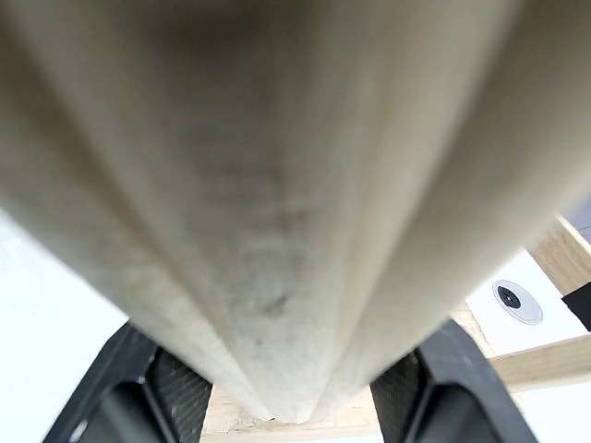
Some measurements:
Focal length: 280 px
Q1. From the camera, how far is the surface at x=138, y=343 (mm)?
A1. approximately 59mm

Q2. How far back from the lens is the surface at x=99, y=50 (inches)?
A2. approximately 1.7in

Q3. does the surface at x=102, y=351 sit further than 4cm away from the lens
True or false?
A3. true

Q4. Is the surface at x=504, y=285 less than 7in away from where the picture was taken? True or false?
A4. false

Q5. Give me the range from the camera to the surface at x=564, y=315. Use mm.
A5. approximately 318mm

